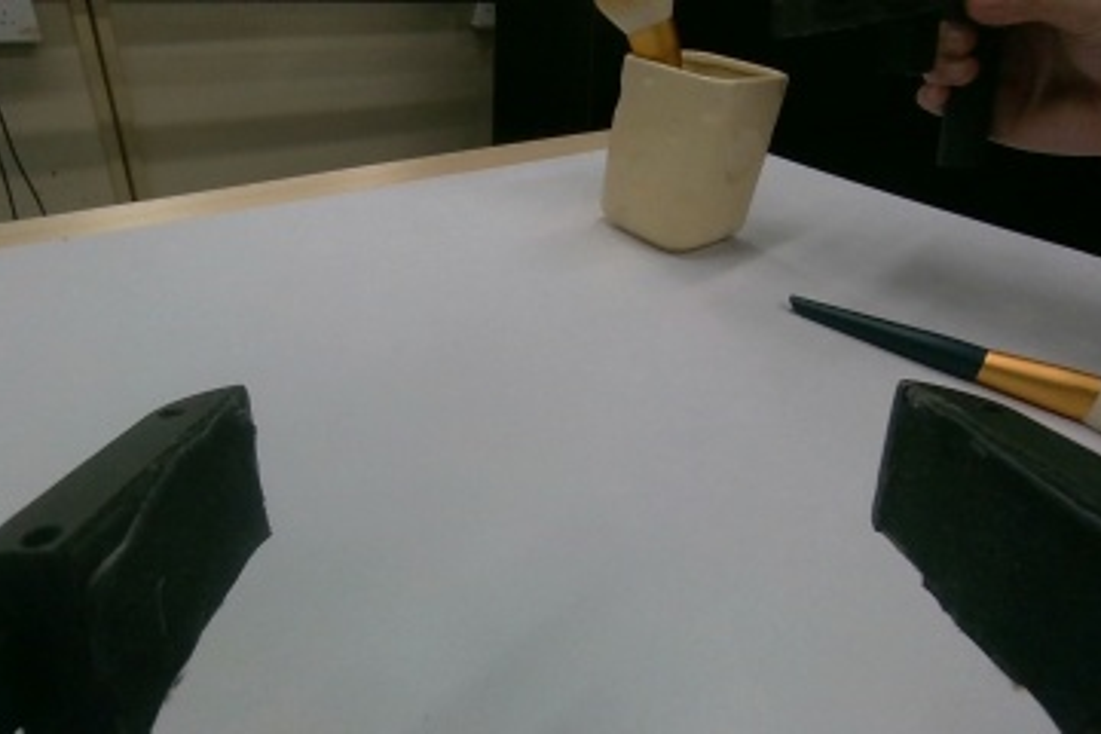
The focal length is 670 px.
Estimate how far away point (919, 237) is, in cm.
50.1
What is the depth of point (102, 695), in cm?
6.2
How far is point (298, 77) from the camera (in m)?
1.490
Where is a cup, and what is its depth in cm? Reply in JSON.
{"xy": [689, 145], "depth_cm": 39.2}
